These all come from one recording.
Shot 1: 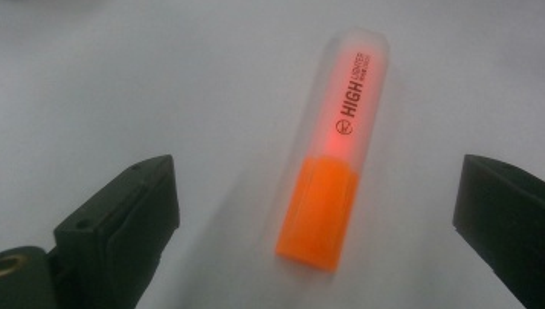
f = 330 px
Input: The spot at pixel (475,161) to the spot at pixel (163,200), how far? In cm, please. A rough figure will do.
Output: 8 centimeters
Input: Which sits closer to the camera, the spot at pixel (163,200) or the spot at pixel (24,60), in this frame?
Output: The spot at pixel (163,200)
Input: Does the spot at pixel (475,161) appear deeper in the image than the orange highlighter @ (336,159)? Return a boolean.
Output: False
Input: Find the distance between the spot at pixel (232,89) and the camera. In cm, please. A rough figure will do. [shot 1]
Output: 16 centimeters
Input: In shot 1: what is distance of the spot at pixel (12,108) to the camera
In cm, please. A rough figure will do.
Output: 14 centimeters
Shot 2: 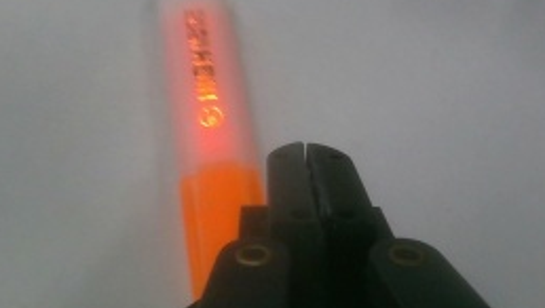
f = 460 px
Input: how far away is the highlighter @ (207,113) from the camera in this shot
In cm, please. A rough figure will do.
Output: 13 centimeters
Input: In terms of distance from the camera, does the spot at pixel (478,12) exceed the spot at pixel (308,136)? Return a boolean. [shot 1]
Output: True
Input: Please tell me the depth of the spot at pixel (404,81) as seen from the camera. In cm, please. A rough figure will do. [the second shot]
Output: 17 centimeters
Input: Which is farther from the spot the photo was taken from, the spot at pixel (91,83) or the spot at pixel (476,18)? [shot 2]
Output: The spot at pixel (476,18)
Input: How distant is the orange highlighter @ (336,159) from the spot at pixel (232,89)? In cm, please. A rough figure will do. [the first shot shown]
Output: 6 centimeters
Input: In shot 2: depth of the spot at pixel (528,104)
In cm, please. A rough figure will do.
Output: 17 centimeters
